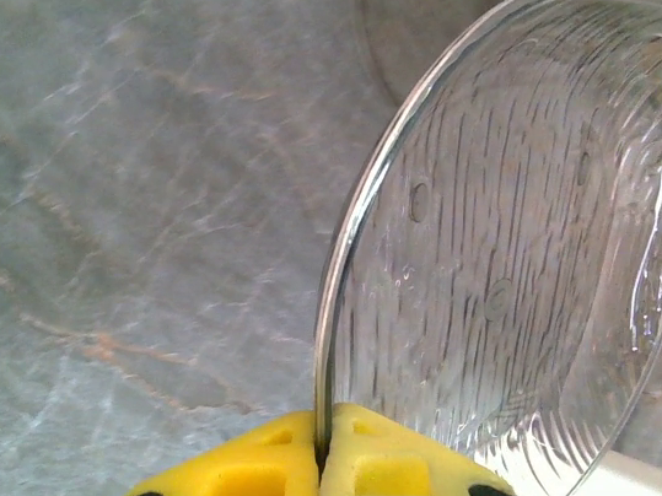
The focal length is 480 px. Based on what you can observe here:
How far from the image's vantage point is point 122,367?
0.565 ft

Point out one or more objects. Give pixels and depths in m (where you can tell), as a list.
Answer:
- clear plate (515, 267)
- countertop (97, 205): 0.161 m

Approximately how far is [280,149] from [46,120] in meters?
0.09

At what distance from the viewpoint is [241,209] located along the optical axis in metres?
0.19

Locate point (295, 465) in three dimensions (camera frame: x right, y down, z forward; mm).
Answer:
(-5, 31, 69)

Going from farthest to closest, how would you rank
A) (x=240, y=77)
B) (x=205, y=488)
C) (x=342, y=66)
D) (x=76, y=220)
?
(x=342, y=66)
(x=240, y=77)
(x=76, y=220)
(x=205, y=488)

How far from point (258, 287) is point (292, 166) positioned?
5.3 cm

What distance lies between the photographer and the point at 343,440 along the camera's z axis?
0.08 m

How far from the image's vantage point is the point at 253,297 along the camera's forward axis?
20.0 cm

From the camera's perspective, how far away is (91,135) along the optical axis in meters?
0.16

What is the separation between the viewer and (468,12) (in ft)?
0.83

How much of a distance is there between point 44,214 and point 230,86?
8.0 cm

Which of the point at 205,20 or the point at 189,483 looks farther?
the point at 205,20

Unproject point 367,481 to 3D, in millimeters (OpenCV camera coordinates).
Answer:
(5, 33, 68)

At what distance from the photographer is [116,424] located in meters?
0.17

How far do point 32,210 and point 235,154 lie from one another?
0.238 ft

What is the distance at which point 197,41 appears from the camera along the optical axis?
0.17 meters

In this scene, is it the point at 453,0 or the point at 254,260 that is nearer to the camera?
the point at 254,260
